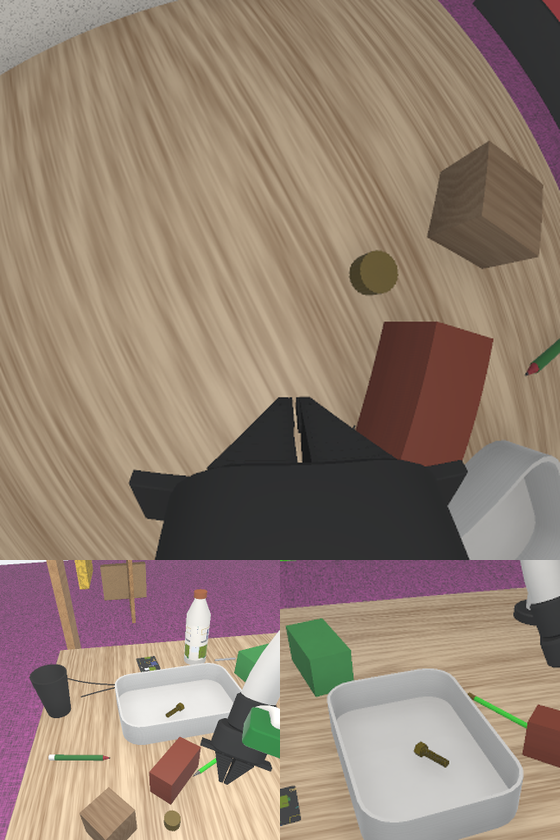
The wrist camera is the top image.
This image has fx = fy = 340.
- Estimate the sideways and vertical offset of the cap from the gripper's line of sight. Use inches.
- 1.9 in right and 1.2 in up should do it.
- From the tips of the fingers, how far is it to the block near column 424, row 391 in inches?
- approx 2.4 in
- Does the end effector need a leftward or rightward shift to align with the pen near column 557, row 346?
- Easy: right.
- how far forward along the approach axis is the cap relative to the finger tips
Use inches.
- That'd be 2.6 in.
